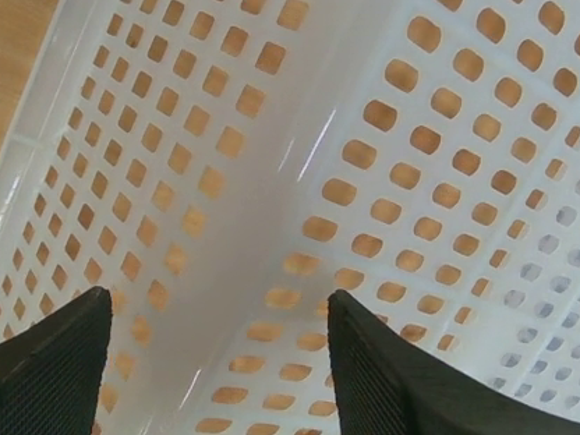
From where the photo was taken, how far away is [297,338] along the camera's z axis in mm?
149

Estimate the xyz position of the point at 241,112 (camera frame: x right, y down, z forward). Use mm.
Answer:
(-11, -24, 134)

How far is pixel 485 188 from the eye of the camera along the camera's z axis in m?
0.161

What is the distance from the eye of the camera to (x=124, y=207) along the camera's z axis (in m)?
0.158

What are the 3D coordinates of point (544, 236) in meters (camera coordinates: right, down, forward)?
(0.074, 0.006, 0.182)

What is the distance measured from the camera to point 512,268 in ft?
0.595

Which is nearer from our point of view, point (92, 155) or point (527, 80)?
point (527, 80)

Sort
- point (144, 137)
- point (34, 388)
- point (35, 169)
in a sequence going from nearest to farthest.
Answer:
point (34, 388), point (144, 137), point (35, 169)

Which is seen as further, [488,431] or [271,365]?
[271,365]

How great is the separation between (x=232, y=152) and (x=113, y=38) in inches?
2.73

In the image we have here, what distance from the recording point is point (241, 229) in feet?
0.432

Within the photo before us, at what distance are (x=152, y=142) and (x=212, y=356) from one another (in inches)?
2.25

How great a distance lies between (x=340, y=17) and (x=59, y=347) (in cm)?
8.4

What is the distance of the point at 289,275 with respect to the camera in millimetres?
139

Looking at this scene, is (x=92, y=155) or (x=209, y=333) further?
(x=92, y=155)

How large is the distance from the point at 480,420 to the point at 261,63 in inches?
3.50

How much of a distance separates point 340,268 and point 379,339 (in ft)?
0.130

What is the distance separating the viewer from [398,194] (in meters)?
0.146

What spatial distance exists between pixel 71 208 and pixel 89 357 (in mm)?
66

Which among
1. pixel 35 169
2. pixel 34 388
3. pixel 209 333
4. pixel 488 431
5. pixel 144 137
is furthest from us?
pixel 35 169

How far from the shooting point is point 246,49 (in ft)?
0.448

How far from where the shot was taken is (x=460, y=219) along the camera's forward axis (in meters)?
0.161

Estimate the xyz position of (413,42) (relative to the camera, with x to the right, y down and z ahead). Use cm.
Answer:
(2.6, -3.7, 12.9)
